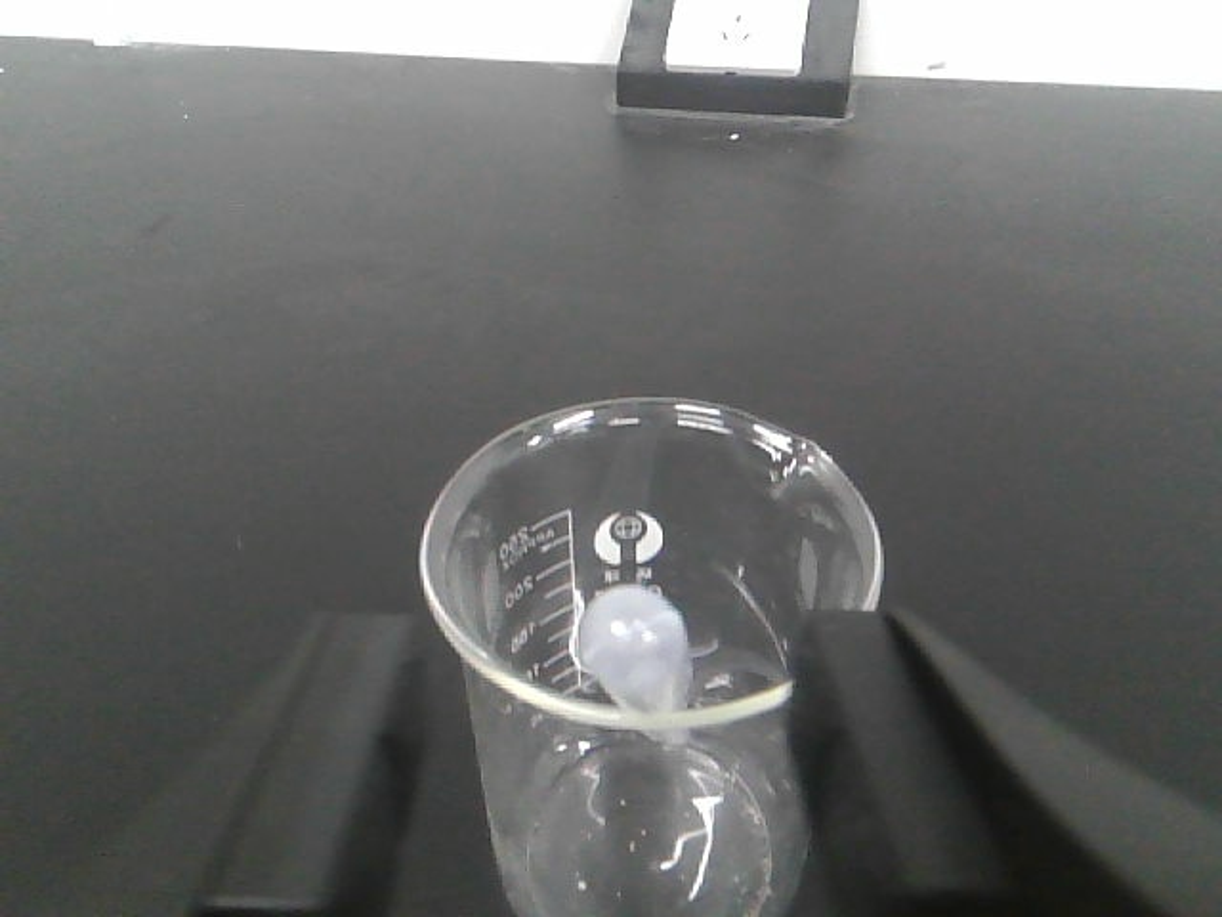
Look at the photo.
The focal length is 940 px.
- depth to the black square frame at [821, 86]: 58 cm
